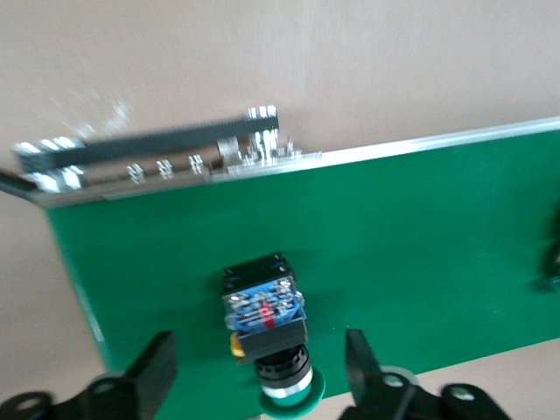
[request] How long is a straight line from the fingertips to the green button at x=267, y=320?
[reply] approx 1.0 cm
